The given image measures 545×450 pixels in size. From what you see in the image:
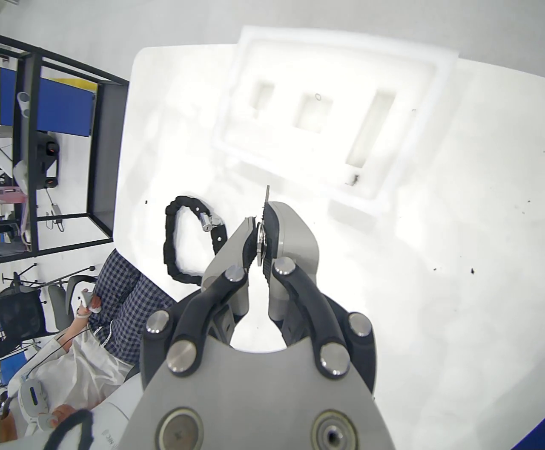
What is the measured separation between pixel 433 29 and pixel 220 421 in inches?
43.54

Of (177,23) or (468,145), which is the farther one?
(177,23)

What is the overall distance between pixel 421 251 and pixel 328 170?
172mm

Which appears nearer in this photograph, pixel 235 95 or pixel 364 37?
pixel 364 37

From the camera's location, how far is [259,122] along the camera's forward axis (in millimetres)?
335

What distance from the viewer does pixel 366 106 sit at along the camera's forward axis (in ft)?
0.859

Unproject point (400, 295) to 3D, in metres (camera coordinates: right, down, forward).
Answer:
(0.196, 0.119, 0.289)

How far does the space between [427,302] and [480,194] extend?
15.9cm

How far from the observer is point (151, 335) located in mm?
67

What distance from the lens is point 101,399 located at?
71.8cm

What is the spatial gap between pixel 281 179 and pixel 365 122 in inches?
6.14

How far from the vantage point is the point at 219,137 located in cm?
36.5

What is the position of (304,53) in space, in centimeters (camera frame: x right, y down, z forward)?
(5.5, -23.4, 28.6)

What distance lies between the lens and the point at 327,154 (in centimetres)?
29.1

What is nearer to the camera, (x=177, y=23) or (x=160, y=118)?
(x=160, y=118)

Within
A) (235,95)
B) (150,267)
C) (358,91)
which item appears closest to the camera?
(358,91)

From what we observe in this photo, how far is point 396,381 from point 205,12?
5.459ft

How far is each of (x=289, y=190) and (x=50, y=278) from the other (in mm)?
4408

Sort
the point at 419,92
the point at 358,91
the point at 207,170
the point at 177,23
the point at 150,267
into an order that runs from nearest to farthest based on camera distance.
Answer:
the point at 419,92
the point at 358,91
the point at 207,170
the point at 150,267
the point at 177,23

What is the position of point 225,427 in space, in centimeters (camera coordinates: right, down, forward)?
(-1.0, 5.1, 4.5)

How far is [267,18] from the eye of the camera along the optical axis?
2.984 ft

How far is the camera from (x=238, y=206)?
41.0 centimetres

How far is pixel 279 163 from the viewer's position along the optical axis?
32.3 centimetres
